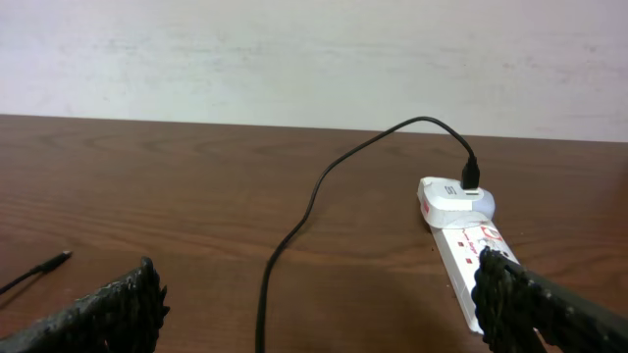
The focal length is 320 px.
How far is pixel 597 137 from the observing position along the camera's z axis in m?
0.58

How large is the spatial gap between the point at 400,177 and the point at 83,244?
15.97 inches

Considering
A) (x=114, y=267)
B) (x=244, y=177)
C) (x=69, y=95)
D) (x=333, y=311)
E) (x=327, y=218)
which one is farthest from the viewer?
(x=69, y=95)

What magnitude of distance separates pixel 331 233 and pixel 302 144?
0.765 ft

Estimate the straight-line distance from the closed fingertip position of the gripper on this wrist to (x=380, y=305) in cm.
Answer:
21.4

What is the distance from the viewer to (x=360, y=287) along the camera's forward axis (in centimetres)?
29.9

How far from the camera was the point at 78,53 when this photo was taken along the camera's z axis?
58.5 cm

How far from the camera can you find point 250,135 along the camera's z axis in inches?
23.23

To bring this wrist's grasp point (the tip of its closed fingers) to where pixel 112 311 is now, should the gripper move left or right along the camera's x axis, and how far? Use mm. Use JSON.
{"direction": "left", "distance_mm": 46}

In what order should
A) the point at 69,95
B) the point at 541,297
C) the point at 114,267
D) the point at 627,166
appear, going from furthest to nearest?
the point at 69,95 → the point at 627,166 → the point at 114,267 → the point at 541,297

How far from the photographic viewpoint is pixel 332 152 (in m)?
0.53

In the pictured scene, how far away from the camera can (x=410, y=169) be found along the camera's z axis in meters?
0.49

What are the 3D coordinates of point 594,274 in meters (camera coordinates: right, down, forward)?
(0.283, 0.099, 0.315)

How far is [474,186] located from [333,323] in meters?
0.20

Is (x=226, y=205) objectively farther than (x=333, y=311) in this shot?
Yes

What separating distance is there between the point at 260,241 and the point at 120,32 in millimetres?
479

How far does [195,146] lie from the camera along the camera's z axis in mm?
548

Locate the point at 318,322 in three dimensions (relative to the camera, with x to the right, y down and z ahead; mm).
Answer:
(6, 124, 268)

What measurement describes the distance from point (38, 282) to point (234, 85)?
413 millimetres

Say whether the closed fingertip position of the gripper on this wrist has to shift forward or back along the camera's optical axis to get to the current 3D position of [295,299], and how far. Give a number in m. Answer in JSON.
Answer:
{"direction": "forward", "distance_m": 0.193}

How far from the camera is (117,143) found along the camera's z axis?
55.7 cm

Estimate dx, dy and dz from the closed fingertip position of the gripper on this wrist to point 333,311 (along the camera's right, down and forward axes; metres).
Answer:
(0.019, 0.084, 0.182)

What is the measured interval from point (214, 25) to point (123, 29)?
167 millimetres

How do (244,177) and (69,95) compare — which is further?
(69,95)

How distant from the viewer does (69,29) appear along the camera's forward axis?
565 mm

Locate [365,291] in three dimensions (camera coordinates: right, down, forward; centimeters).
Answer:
(5.1, 10.9, 29.5)

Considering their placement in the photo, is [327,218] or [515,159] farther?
[515,159]
